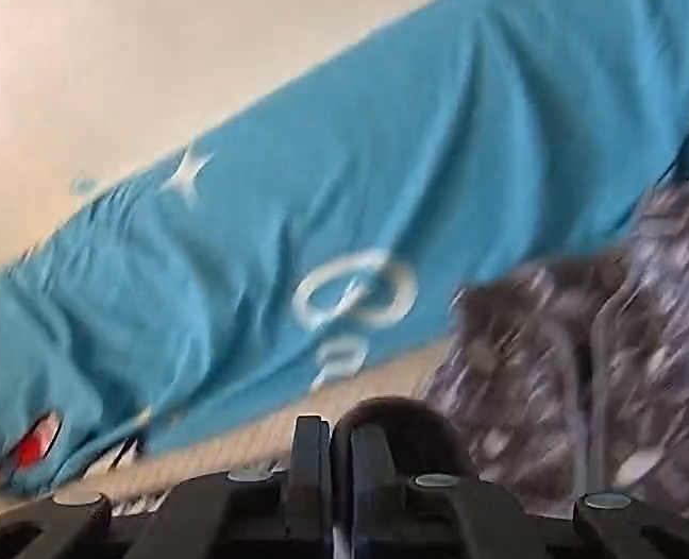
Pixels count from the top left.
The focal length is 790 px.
**Question:** Work out how far point x=1, y=18 is from the camera's viewpoint. (Unit: cm)
**Answer:** 54.4 centimeters

**Question:** Guess how far point x=55, y=126 is from the lens. (Unit: cm)
**Answer:** 57.8 centimeters

**Question:** Please report how much more distance separates the camera from point x=408, y=221 than from point x=648, y=369. (Unit: cm)
**Answer:** 11.4 centimeters

**Question:** Determine the distance from point x=38, y=377 to point x=1, y=18. (Unit: cm)
**Answer:** 27.8 centimeters

**Question:** Tell me whether point x=300, y=124 is closer to the camera than point x=38, y=377.
**Answer:** Yes

**Question:** Camera-to-point x=1, y=444 range in cm?
**Answer:** 61.7 centimeters

**Question:** How far apart are point x=1, y=444 and point x=648, y=369 in real space, point to point in cm?
**Answer:** 52.7 centimeters

